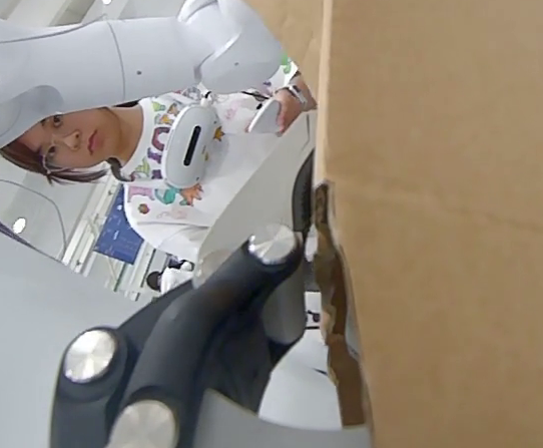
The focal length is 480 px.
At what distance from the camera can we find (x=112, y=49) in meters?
0.46

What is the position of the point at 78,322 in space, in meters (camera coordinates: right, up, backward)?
(-0.151, -0.073, -0.430)

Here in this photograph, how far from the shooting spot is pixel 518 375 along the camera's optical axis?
0.07m

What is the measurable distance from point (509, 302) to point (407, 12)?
0.185 feet

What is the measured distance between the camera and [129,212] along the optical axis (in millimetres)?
943

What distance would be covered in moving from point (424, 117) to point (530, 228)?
2.6 centimetres

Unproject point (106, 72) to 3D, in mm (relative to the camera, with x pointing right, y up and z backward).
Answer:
(-159, 146, -463)

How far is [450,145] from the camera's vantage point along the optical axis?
0.08 m

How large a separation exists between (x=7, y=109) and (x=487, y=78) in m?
0.48

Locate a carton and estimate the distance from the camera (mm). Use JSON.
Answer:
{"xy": [521, 220], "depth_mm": 76}

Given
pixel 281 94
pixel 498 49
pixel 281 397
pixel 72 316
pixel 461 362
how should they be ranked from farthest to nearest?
pixel 281 94
pixel 281 397
pixel 72 316
pixel 498 49
pixel 461 362

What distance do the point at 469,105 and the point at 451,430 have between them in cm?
5.2

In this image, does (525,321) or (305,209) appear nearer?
(525,321)

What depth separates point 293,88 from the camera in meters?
0.87

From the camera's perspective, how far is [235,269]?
87mm

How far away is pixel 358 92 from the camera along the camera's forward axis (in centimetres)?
7.6

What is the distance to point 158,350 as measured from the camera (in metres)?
0.08

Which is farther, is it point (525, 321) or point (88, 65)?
point (88, 65)
